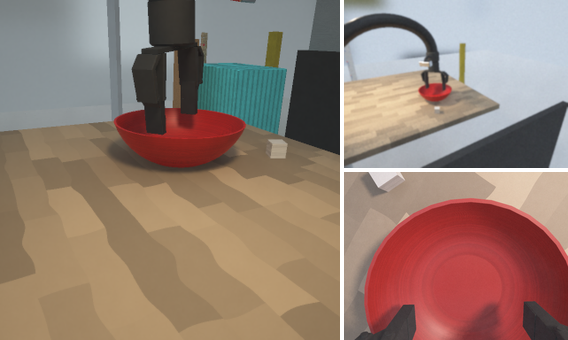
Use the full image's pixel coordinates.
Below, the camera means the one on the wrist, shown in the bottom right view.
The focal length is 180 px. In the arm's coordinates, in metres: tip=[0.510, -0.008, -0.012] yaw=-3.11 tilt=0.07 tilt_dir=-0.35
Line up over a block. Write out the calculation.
Block: at (387, 179)
Spot straight below the gripper: (468, 294)
Gap right in the image ≈ -0.076 m
Gap up in the image ≈ 0.124 m
Image right, in the arm's axes = (cos(yaw), sin(yaw)) = (cos(-3.11), sin(-3.11)) = (-1.000, -0.032)
Image up, in the arm's axes = (-sin(yaw), cos(yaw)) = (0.032, -1.000)
Move = gap right × image right + gap up × image up = -0.076 × (-1.000, -0.032) + 0.124 × (0.032, -1.000) = (0.080, -0.122) m
Goal = tip + move = (0.510, -0.008) + (0.080, -0.122) = (0.590, -0.130) m
Distance to move = √(0.080² + (-0.122)²) = 0.146 m
Already lined up (within 0.02 m)? 0.146 ≥ 0.02, so no
